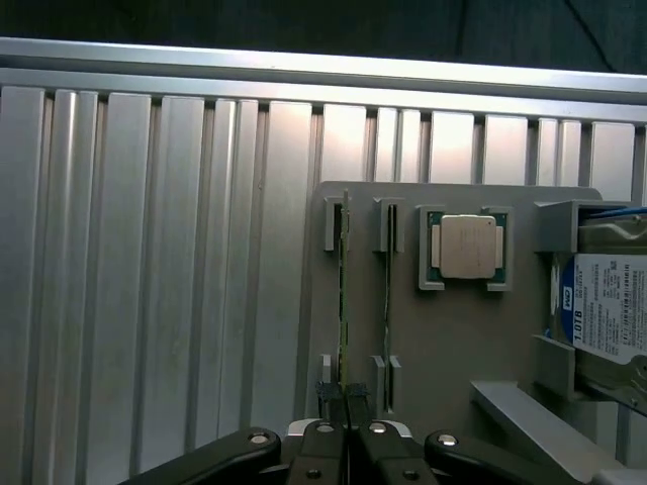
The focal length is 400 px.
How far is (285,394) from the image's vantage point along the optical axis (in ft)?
0.945

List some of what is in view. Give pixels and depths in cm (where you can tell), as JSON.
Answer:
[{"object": "blue-labelled hard drive", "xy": [607, 314], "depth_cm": 22.3}, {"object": "grey holder", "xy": [455, 333], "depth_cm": 28.3}, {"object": "ribbed metal table", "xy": [153, 302], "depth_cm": 29.0}, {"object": "ram", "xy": [342, 293]}, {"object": "square silver processor", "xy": [466, 245], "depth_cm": 27.0}]

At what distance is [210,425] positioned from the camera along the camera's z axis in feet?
0.947

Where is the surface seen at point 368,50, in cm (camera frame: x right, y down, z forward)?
(13.2, -57.0, 114.3)

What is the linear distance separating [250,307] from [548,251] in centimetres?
21.3

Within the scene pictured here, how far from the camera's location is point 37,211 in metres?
0.291

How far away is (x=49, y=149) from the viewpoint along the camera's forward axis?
0.960 ft

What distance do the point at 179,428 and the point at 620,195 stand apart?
0.368 meters

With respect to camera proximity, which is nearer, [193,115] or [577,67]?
[193,115]

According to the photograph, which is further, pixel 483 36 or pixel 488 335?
pixel 483 36

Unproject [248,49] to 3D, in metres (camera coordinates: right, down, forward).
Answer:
(-0.213, -0.568, 1.133)

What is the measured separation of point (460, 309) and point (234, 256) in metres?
0.167

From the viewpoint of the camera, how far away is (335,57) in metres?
0.293

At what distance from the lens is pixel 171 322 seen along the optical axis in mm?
290

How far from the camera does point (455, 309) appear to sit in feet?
0.929

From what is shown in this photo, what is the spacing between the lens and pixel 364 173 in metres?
0.292

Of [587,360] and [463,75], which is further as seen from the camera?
[463,75]

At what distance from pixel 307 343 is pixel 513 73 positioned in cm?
25.0
